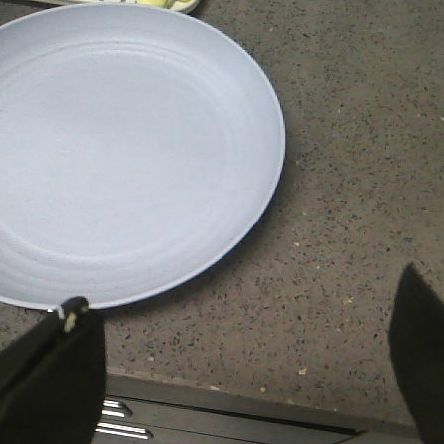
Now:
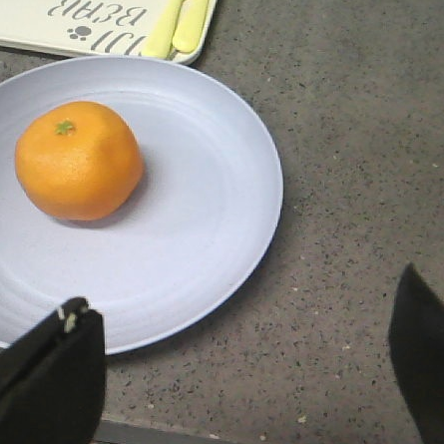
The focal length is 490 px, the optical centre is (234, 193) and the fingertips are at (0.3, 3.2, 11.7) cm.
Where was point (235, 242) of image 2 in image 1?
[236, 198]
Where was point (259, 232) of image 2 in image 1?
[261, 186]
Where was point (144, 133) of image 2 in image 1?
[140, 84]
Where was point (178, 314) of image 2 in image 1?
[177, 269]
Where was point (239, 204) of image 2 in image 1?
[240, 159]
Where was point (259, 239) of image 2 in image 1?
[260, 194]
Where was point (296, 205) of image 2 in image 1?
[299, 159]
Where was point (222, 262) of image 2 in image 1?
[221, 218]
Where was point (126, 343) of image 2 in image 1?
[125, 297]
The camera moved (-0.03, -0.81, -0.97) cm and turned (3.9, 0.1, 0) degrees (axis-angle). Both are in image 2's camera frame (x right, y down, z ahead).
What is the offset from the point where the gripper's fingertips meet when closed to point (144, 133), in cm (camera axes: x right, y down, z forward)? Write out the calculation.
In image 1: (140, 84)
Lens distortion: small, but there's too little parallax to triangulate reliably
Estimated depth ≈ 36.5 cm
Right of the camera = (x - centre x) · depth / focal length = (144 - 234) · 36.5 / 490 = -6.7 cm
Down from the camera = (y - centre y) · depth / focal length = (133 - 193) · 36.5 / 490 = -4.5 cm
Offset = (right, down, depth) - fingertips = (-6.7, -4.5, 36.5) - (0.3, 3.2, 11.7) = (-7.0, -7.7, 24.8) cm
Between the fingers? no
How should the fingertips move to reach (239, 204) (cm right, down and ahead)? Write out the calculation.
In image 1: (240, 159)
Lens distortion: small
Corrected for the turn = (240, 159) rotated by (-3.9, -0.1, 0) degrees = (239, 192)
Disparity in y = 192 - 204 = -12 px
Pixels from centre = 192 - 193 = -1 px
Depth = (focal length · move down - pixels from centre · move ahead) / disparity = (490 · (-0.81) - (-1) · (-0.97)) / (-12) = (-396.9 - 0.97) / (-12) = -397.87 / (-12) = 33.2 cm
Right of the camera = (x - centre x) · depth / focal length = (239 - 234) · 33.2 / 490 = 0.3 cm
Down from the camera = (y - centre y) · depth / focal length = (204 - 193) · 33.2 / 490 = 0.7 cm
Offset = (right, down, depth) - fingertips = (0.3, 0.7, 33.2) - (0.3, 3.2, 11.7) = (0.0, -2.5, 21.5) cm
Between the fingers? no
